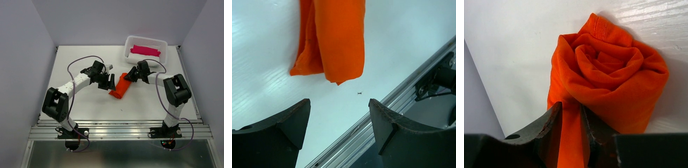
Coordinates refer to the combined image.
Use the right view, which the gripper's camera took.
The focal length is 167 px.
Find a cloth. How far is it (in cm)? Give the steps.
Location: (571, 107)
Edges: (550, 87), (645, 129)
Span in pixels = √((645 − 550)² + (129 − 87)²) = 104 px
True span ≈ 9.1 cm
Distance = focal length × true span ÷ span in pixels = 167 × 9.1 ÷ 104 = 14.6 cm
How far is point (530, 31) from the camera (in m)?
0.232
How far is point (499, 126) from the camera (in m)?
0.712
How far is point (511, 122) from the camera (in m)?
0.492
